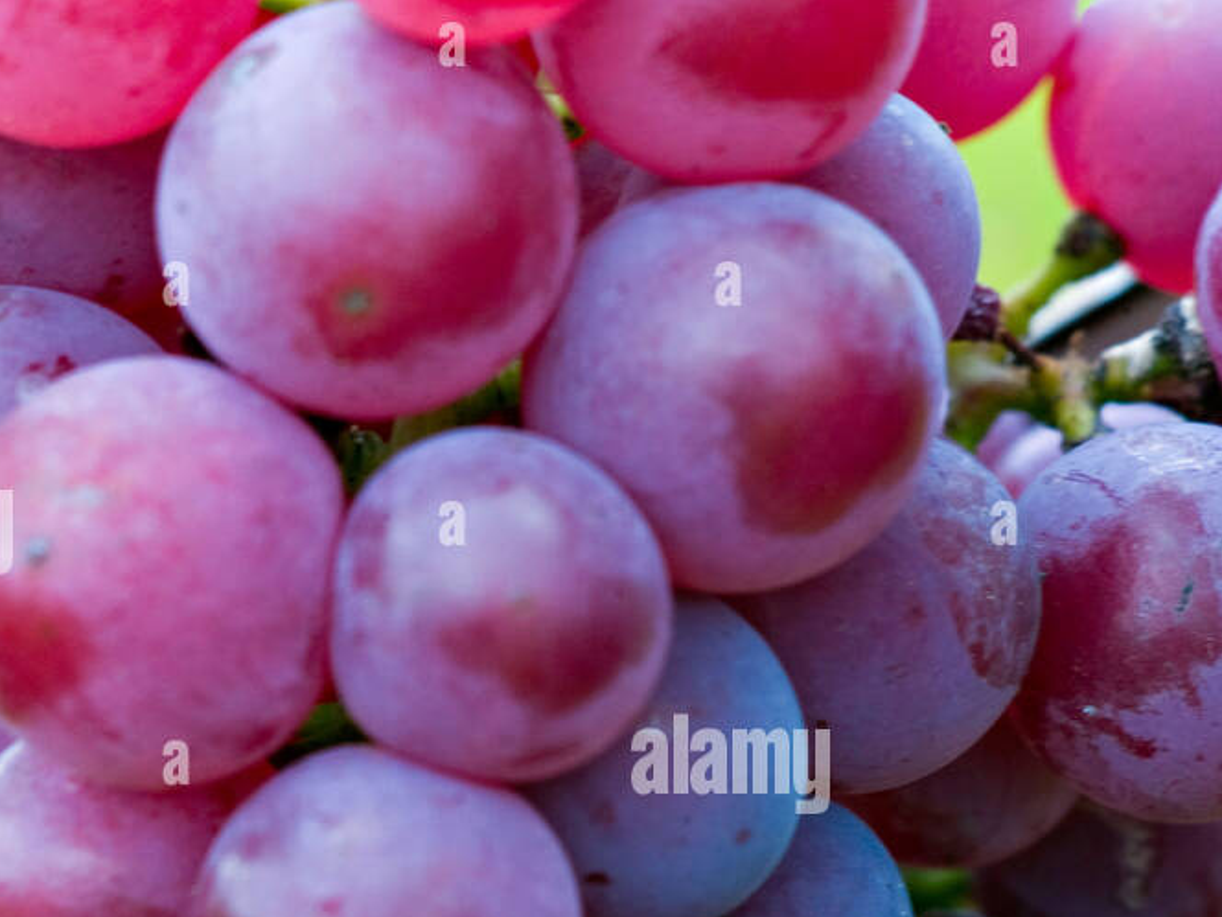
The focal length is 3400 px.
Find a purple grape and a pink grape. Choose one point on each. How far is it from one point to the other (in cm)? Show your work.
Purple grape: pixel (746, 376), depth: about 15.8 cm
Pink grape: pixel (151, 575), depth: about 15.4 cm
Offset in the image plane: about 2.9 cm
Depth offset = 15.8 - 15.4 = 0.4 cm
Distance = sqrt(offset in the image plane^2 + depth offset^2) = sqrt(2.9^2 + 0.4^2) = 2.9 cm
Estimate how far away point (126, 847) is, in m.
0.16
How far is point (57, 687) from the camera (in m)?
0.15
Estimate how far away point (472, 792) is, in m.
0.16
